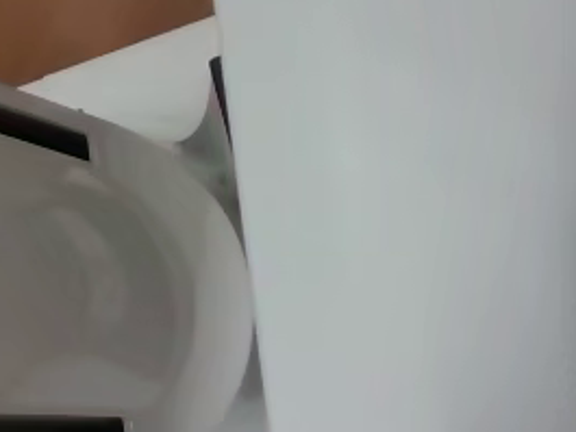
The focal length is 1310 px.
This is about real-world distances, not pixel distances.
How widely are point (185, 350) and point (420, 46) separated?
0.461 meters

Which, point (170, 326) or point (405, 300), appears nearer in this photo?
point (405, 300)

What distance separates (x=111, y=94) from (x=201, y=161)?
10.8 centimetres

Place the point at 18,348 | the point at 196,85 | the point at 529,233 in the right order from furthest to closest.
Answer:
the point at 196,85 > the point at 18,348 > the point at 529,233

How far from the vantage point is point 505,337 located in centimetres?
23.5

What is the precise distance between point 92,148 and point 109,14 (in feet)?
1.655

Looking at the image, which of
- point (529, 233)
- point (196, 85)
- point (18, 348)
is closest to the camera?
point (529, 233)

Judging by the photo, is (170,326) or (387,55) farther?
(170,326)

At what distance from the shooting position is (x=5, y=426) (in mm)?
540

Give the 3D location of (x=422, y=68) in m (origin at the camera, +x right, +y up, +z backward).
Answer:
(0.024, 0.027, -0.240)

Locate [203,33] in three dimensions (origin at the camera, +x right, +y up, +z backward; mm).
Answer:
(-51, 111, -792)

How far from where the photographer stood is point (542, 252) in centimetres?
23.6

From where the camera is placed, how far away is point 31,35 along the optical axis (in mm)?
1172

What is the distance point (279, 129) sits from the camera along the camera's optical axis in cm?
24.7

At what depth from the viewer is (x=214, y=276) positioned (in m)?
0.695

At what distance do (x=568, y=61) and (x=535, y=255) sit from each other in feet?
0.112

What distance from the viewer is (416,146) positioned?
0.239 meters

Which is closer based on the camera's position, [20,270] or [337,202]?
[337,202]

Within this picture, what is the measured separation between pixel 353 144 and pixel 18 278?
0.348 meters

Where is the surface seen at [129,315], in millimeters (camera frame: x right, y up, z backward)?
(-78, -50, -646)

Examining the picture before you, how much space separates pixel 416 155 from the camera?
0.239 m

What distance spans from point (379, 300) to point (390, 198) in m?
0.018

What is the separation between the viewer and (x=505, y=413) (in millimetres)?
234
